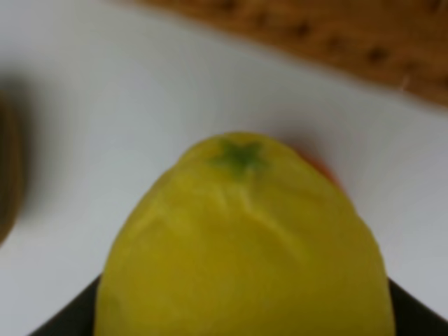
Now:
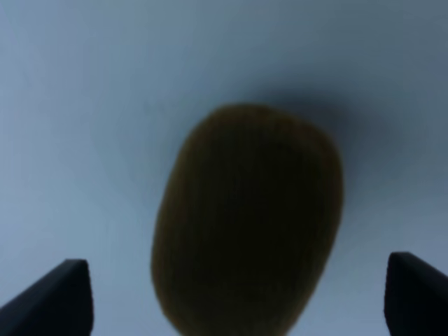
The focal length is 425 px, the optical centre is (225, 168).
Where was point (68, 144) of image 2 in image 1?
out of view
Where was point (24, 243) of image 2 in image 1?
out of view
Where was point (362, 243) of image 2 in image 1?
[109, 167]
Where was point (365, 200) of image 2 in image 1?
[100, 131]
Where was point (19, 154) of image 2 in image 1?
out of view
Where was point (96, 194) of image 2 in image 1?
out of view
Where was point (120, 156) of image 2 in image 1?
out of view
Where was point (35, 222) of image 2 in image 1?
out of view
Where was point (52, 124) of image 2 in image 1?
out of view
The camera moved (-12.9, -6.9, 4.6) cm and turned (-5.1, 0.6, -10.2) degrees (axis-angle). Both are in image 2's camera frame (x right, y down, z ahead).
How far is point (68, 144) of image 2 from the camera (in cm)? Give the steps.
Match in image 1: out of view, so can't triangulate
Depth: about 18.7 cm
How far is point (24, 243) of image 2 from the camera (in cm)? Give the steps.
Match in image 1: out of view, so can't triangulate
Depth: about 20.6 cm
